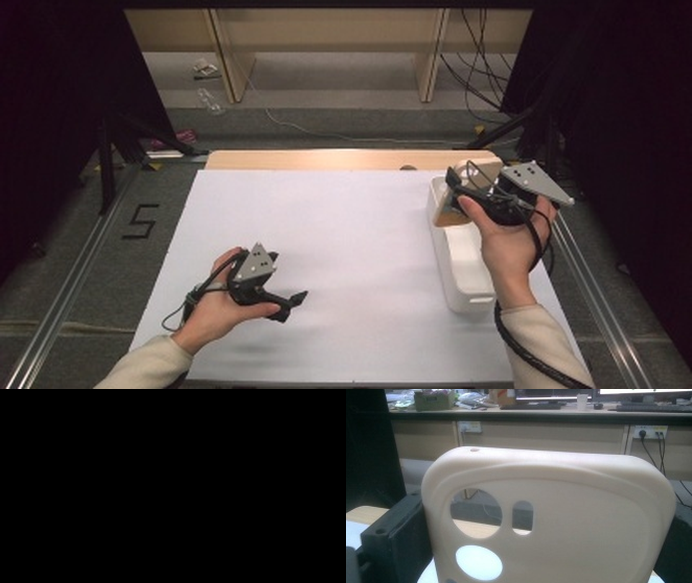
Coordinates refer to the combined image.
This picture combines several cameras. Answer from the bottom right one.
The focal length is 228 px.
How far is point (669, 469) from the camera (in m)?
1.42
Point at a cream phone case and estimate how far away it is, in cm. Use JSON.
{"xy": [547, 529], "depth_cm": 7.4}
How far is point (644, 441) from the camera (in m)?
1.39
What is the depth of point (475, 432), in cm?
170.4
